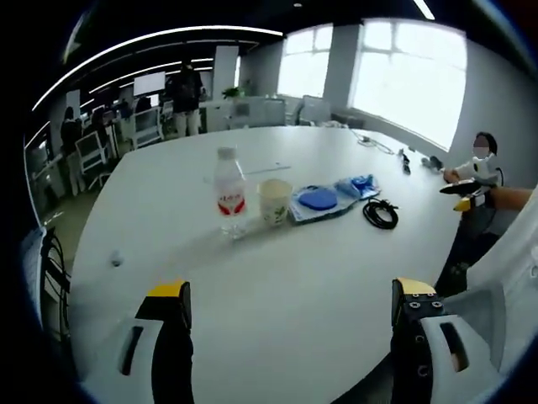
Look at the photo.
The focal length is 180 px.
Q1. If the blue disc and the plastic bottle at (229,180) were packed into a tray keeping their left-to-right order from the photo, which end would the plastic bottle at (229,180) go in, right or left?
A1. left

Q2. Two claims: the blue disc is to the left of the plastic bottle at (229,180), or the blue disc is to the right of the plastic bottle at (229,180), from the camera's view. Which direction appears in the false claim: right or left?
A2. left

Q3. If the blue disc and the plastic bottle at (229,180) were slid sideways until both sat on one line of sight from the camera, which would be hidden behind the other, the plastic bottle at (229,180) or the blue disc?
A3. the blue disc

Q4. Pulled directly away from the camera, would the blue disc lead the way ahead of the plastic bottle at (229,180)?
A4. yes

